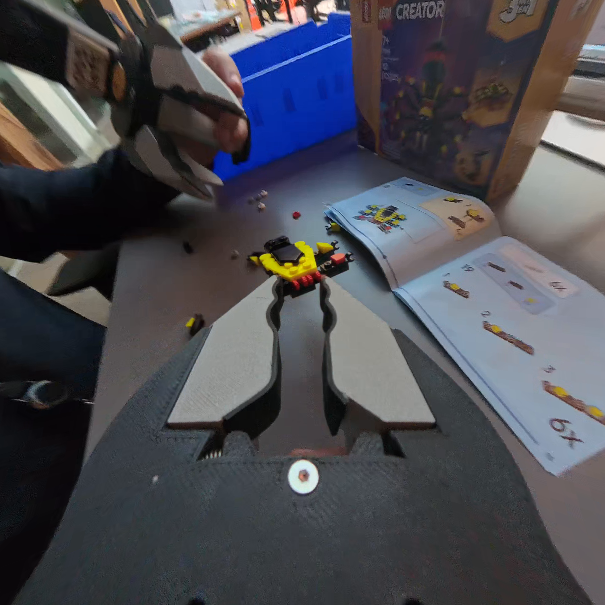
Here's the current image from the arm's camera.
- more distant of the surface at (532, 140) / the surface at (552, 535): The surface at (532, 140)
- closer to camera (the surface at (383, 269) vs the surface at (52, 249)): The surface at (383, 269)
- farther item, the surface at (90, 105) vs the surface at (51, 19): The surface at (90, 105)
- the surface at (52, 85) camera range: 352.9 centimetres
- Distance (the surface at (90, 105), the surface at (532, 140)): 680.6 centimetres
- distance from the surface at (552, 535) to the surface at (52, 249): 57.5 centimetres
